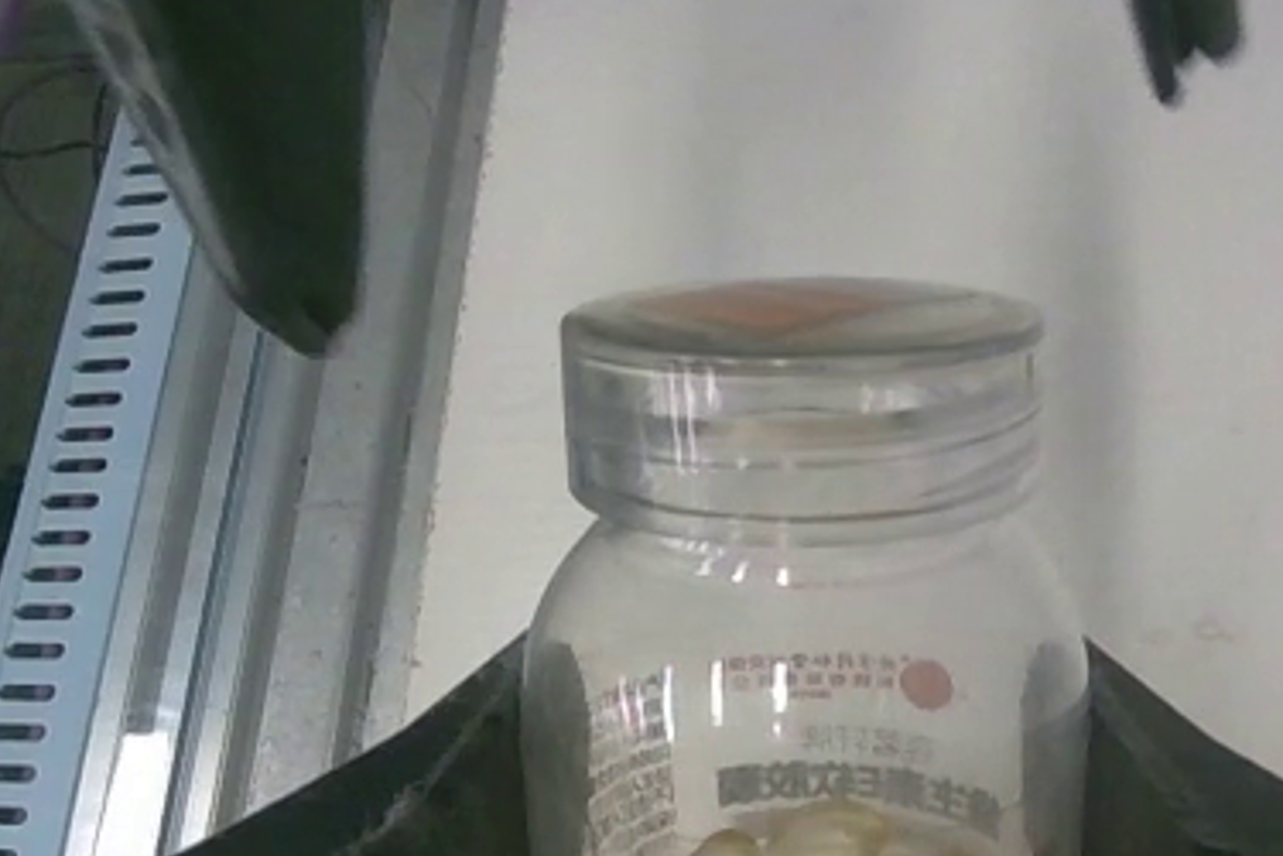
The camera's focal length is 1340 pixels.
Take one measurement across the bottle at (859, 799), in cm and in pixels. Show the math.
Real span ~ 4.7 cm
Edges: (528, 799), (1079, 799)
Apparent span = 1079 - 528 = 551 px
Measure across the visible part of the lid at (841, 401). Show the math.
Real span ~ 3.6 cm
Edges: (567, 409), (1036, 396)
Apparent span = sqrt((1036 - 567)**2 + (409 - 396)**2) = 469 px
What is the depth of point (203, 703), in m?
0.352
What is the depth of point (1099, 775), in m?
0.115
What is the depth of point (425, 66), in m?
0.413
